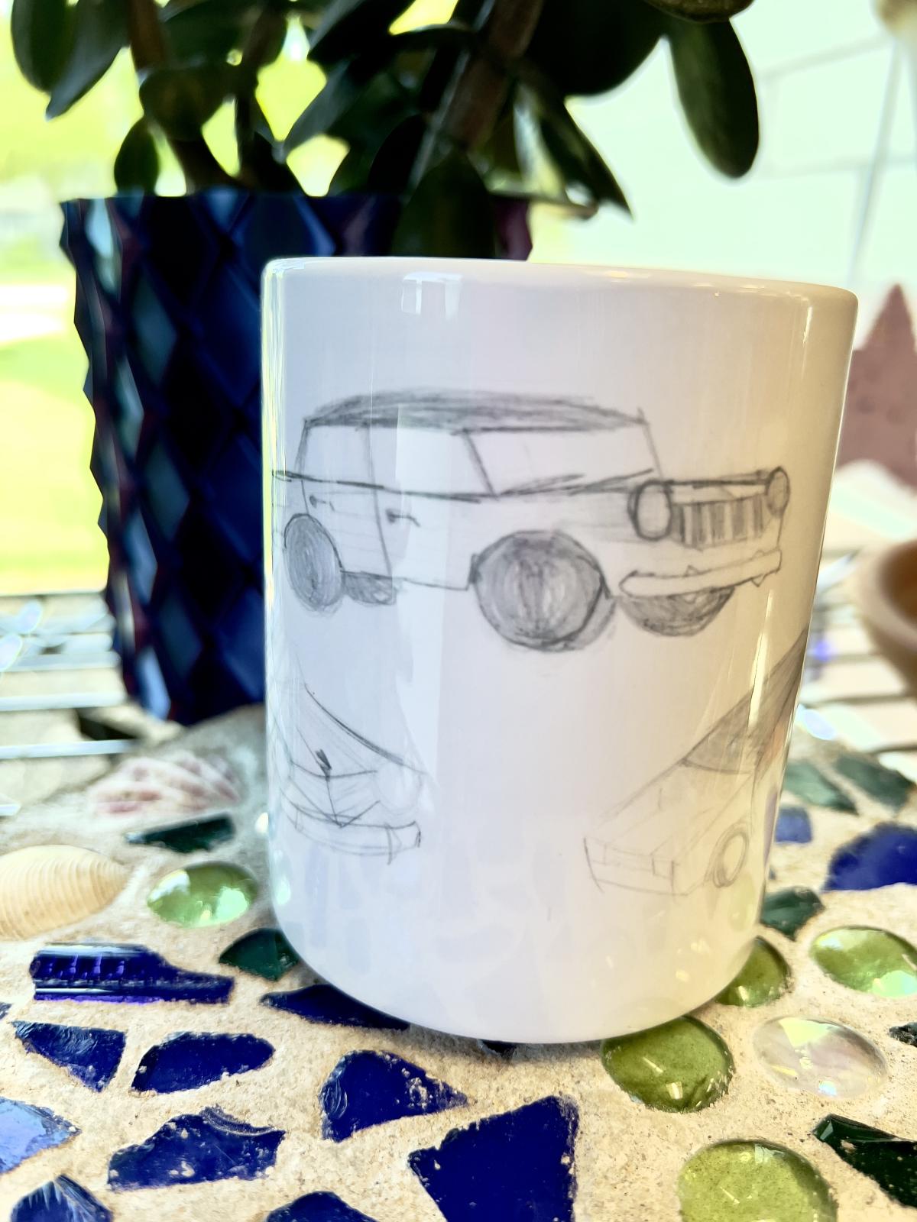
which is deeper the blue glass shard at column 120, row 974 or the seashell at column 165, row 786
The seashell

How far is the white ceramic mug from me, looking through this camera in mm?
About 164mm

How far into the scene is the green glass pebble at column 670, row 1066, counting from the camera in mm?
About 181mm

Where along the depth axis is the spot at column 728, row 93, counting from the camera in mm?
About 225mm

Along the optical axis, what's the offset from the spot at column 332, row 957 to the spot at column 251, row 692 in mm?
About 83mm

Tell me the distance from the viewpoint to the spot at column 472, row 768. Use mm.
About 169mm

